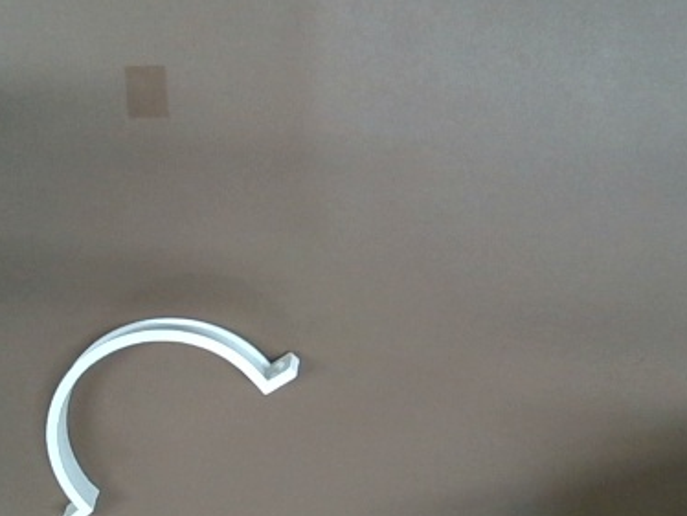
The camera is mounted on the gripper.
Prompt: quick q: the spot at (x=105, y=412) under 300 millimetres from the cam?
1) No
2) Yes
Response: 1

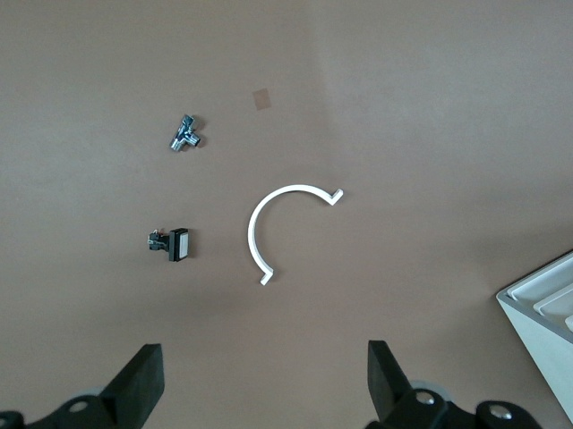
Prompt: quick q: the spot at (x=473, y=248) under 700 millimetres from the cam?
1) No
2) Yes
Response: 2

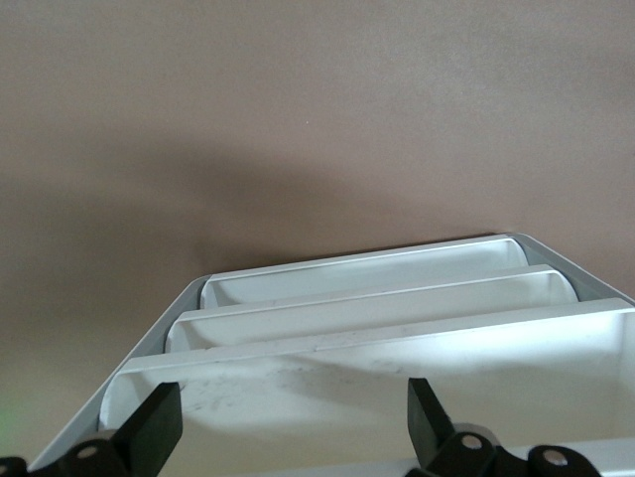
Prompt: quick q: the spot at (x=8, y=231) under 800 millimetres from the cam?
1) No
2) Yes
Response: 2

